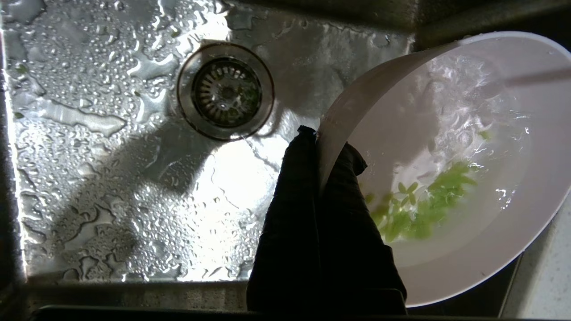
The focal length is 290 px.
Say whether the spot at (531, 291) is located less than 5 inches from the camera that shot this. Nope
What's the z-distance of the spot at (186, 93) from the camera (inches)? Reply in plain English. Around 13.7 inches.
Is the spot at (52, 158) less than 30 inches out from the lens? Yep
